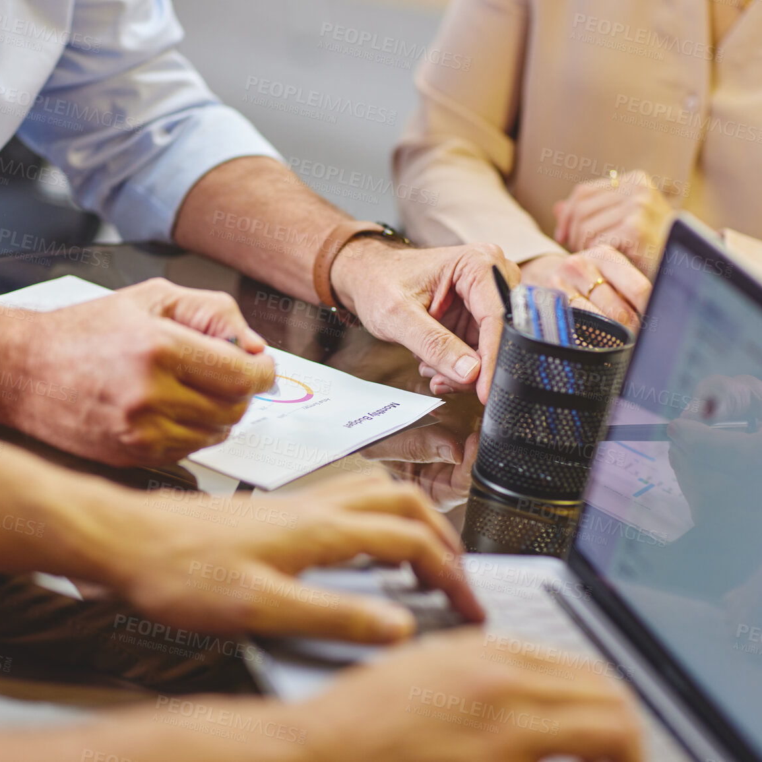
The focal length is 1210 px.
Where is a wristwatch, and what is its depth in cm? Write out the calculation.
Pixel: (338, 247)
Edges: (313, 287), (374, 223)
Size in the image = √((374 − 313)² + (287 − 223)²) = 88 px
Real size ≈ 6.2 cm
Distance = focal length × real size ÷ size in the image = 1210 × 6.2 ÷ 88 = 85.2 cm
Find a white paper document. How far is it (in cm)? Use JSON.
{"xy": [278, 412], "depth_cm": 67.2}
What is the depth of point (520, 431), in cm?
61.8
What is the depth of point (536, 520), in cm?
61.2
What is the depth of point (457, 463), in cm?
65.6
